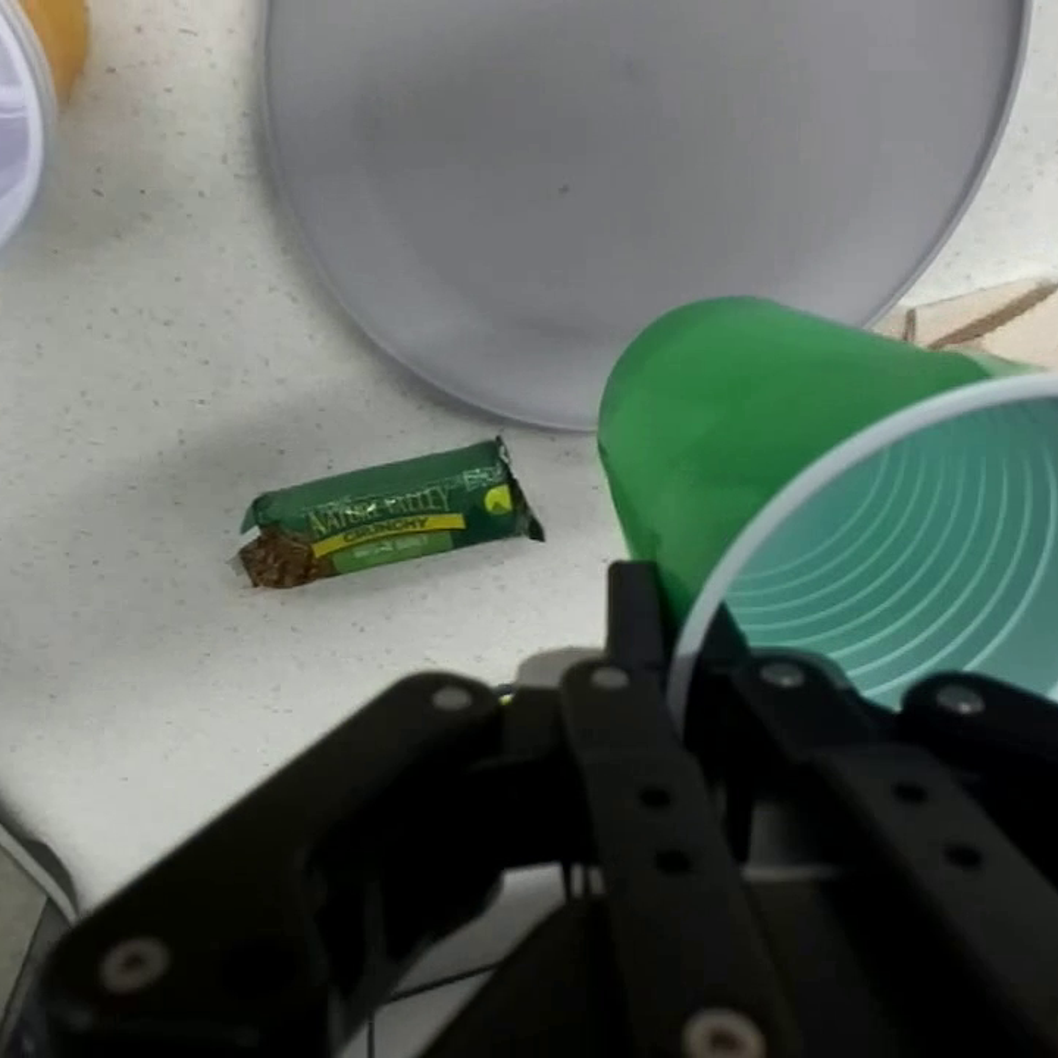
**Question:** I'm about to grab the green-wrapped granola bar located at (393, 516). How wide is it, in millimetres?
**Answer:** 42 mm

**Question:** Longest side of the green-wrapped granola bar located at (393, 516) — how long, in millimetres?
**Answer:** 117 mm

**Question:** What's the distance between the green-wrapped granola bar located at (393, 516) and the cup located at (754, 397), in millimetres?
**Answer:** 305 mm

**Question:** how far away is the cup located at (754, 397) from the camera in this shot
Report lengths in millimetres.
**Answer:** 158 mm

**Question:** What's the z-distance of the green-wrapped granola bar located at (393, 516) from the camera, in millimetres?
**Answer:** 455 mm

